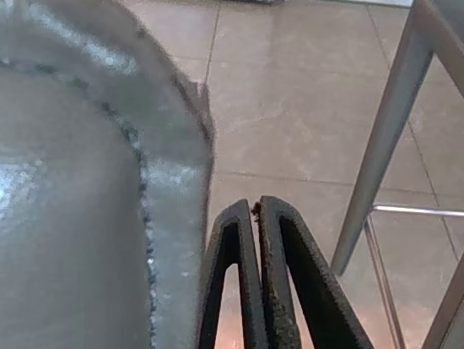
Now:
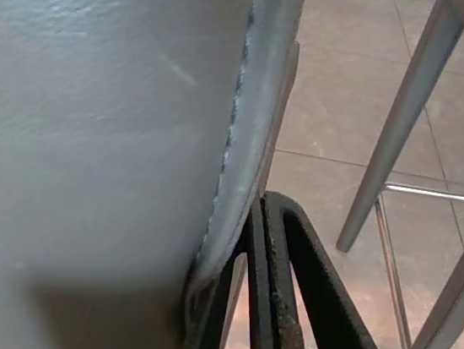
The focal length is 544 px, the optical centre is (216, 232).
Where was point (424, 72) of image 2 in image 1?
[400, 96]
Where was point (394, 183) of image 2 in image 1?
[382, 203]
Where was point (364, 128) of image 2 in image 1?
[349, 146]
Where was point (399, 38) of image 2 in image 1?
[378, 53]
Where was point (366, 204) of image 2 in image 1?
[355, 227]
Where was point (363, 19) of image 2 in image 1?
[340, 36]
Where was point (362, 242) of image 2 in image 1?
[354, 264]
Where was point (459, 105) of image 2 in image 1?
[442, 115]
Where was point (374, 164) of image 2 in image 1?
[360, 186]
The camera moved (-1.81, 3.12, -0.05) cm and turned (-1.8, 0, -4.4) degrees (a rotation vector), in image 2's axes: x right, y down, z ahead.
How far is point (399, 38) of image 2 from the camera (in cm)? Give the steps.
Match in image 1: (378, 53)
Lens distortion: small
With the camera's turn undone = (378, 53) rotated by (1.8, 0, 4.4) degrees = (394, 47)
Parallax in y = 47 - 38 = 9 px, too small to triangulate
Depth by eye ≈ 190.6 cm
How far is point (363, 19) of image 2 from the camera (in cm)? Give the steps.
Match in image 1: (340, 36)
Lens distortion: small
With the camera's turn undone = (340, 36) rotated by (1.8, 0, 4.4) degrees = (357, 27)
Parallax in y = 27 - 19 = 8 px, too small to triangulate
Depth by eye ≈ 198.3 cm
